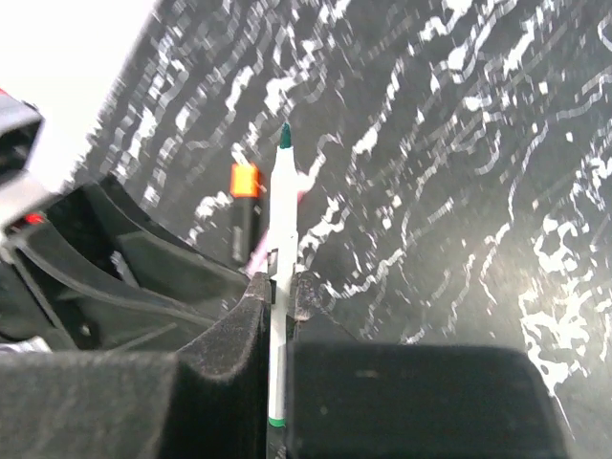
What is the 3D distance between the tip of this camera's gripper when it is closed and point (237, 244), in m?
0.285

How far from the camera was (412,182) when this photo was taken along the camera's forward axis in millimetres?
379

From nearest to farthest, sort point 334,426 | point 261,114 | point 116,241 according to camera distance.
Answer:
point 334,426, point 116,241, point 261,114

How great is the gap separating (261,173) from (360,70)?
14.7cm

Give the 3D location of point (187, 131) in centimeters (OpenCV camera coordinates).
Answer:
(-14.3, -11.9, 50.3)

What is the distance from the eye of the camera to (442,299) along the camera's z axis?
349 mm

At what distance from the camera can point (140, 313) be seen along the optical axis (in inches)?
8.67

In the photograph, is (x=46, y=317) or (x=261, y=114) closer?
(x=46, y=317)

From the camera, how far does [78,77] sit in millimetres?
573

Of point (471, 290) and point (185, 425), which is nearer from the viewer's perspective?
point (185, 425)

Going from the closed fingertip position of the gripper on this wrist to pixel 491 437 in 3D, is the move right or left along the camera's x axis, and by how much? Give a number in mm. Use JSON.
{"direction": "right", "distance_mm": 21}

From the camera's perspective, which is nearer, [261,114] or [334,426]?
[334,426]

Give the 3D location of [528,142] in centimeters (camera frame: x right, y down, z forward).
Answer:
(18.6, -7.3, 34.5)

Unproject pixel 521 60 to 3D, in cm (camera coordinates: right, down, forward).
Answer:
(18.8, -14.7, 36.0)

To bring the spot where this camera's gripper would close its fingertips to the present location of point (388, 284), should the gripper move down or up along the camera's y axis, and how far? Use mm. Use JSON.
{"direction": "down", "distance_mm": 30}

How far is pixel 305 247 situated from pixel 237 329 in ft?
1.048

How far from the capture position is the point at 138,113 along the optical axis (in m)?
0.544

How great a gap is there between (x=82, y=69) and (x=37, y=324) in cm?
47.7

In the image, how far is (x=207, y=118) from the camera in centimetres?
49.3

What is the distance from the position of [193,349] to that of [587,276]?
0.328 meters

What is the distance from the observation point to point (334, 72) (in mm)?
434

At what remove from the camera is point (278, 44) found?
0.471m

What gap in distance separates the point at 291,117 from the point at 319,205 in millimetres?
106

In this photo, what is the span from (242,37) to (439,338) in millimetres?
401

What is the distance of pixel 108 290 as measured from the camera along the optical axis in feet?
0.686

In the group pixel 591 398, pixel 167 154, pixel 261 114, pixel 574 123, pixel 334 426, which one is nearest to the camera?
pixel 334 426

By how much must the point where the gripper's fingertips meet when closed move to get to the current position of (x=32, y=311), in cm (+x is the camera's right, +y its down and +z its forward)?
(-13.4, 2.3, 6.5)
